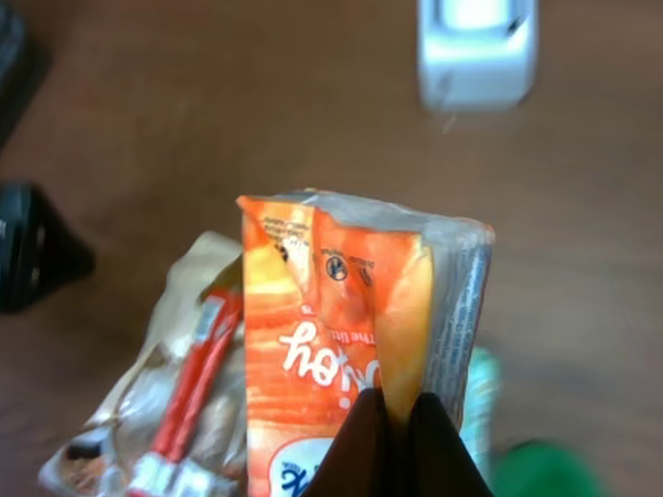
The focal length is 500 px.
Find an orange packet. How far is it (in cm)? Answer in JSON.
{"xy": [368, 269], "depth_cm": 9.3}
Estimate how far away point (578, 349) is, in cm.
37.2
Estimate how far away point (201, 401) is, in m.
0.360
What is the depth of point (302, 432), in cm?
10.6
